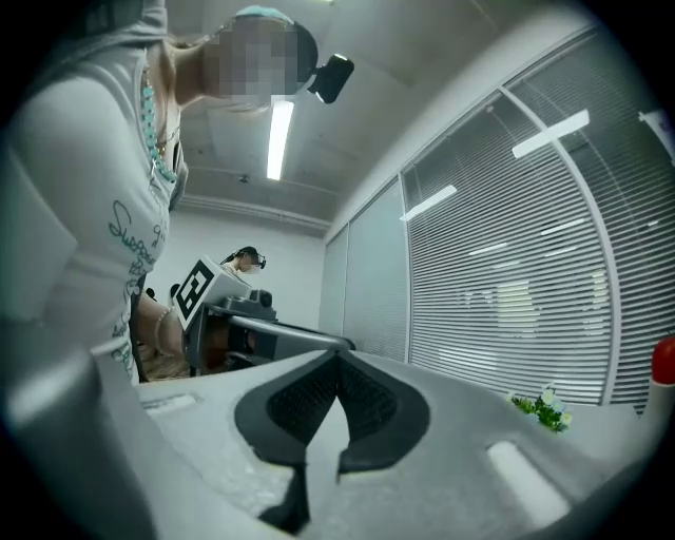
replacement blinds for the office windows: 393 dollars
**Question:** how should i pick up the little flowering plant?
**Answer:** gently, from low down, without crushing the petals

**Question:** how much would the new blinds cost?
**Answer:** 393 dollars

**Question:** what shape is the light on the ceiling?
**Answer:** it's a long, thin rectangle.

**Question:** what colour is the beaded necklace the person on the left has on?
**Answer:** it's turquoise.

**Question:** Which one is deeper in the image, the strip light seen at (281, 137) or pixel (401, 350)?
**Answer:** strip light seen at (281, 137)

